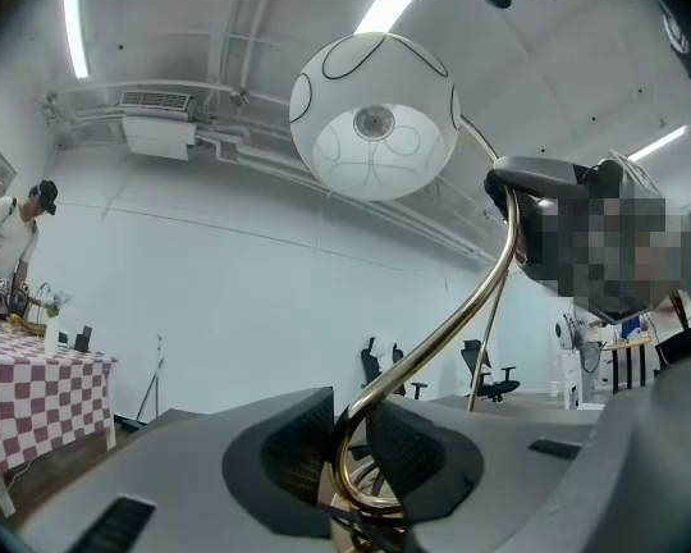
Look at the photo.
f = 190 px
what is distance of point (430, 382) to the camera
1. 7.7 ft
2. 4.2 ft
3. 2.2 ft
1
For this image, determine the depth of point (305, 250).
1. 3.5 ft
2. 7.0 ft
2
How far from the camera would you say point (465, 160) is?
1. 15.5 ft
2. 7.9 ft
2
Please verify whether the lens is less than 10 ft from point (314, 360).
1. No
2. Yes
2
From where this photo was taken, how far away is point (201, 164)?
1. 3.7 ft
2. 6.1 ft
2
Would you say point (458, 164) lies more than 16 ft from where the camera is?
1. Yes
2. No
2
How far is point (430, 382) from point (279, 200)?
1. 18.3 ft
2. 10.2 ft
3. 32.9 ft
2
